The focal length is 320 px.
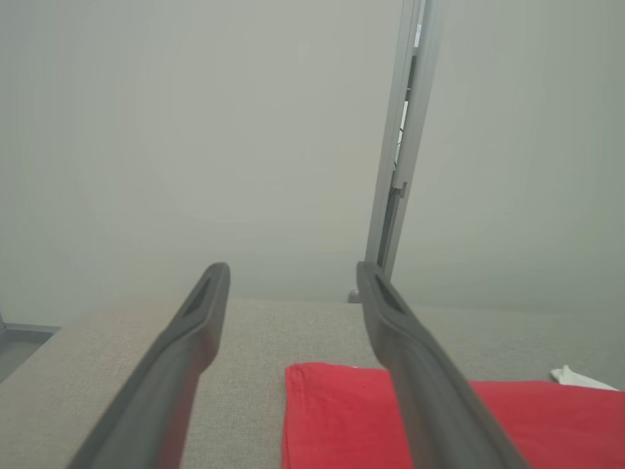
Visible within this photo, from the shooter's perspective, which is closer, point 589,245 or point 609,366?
point 609,366

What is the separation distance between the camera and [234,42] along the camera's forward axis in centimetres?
58.2

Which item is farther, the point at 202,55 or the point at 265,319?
the point at 202,55

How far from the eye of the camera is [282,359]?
1.147 feet

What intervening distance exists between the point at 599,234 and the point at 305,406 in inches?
32.33

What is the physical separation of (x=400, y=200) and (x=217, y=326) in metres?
0.671

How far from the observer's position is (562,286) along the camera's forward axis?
78.9 centimetres

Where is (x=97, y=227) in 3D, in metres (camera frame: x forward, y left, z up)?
(0.697, 0.485, 0.017)

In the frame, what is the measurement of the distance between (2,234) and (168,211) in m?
0.411

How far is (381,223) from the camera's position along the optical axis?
723 mm

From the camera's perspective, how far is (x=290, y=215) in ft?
2.309

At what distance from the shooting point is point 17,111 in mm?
602

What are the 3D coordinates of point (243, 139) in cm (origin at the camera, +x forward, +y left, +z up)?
(64.3, 13.9, 19.1)

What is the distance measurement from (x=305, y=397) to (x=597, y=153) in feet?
2.562

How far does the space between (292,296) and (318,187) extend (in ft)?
0.893

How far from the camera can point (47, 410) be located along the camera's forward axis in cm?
26.6

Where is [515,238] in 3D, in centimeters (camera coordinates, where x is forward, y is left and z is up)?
(74.2, -46.2, -1.0)

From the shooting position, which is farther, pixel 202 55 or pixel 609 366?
pixel 202 55

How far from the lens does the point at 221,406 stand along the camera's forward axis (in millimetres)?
283

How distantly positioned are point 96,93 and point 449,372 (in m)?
0.756

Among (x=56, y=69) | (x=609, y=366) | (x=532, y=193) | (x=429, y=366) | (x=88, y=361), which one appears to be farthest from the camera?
(x=532, y=193)

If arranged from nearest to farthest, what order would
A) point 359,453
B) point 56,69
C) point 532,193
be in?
1. point 359,453
2. point 56,69
3. point 532,193

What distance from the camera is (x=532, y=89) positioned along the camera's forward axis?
2.071 feet
